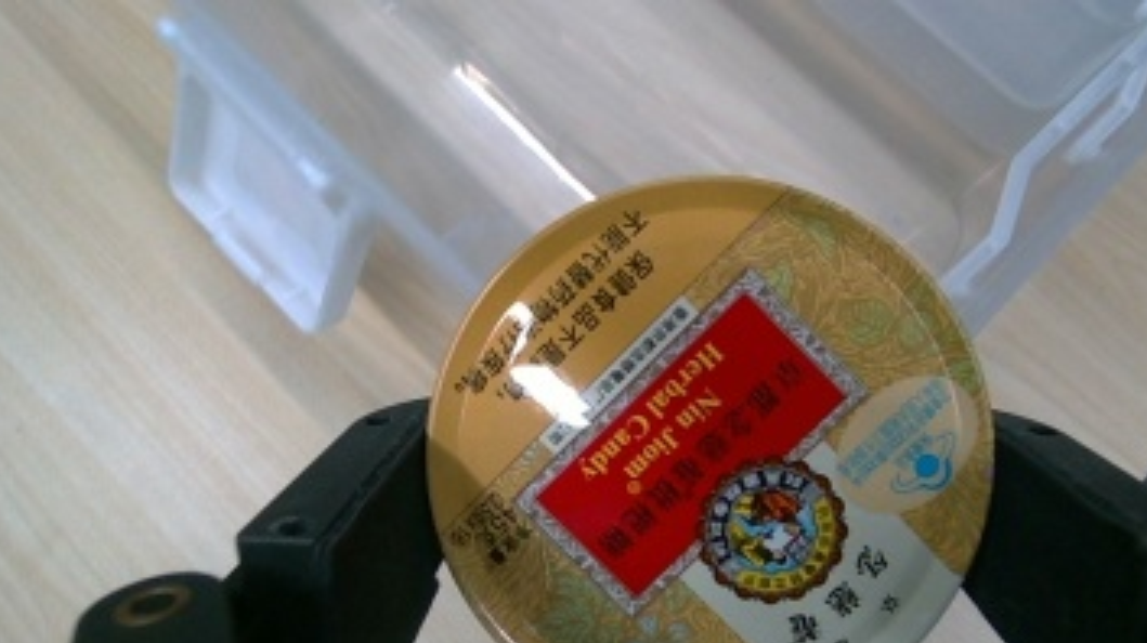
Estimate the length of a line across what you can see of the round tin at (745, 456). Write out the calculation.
Real span ≈ 6.6 cm
Endpoints: (430, 456), (989, 456)
Span in the image = 989 - 430 = 559 px
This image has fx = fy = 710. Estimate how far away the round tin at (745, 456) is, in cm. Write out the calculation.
Depth = focal length · real span / span in the image = 710 · 6.6 / 559 = 8.4 cm
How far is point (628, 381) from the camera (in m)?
0.08
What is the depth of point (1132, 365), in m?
0.27
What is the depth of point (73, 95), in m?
0.27
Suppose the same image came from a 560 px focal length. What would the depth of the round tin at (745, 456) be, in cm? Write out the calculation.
Depth = focal length · real span / span in the image = 560 · 6.6 / 559 = 6.6 cm
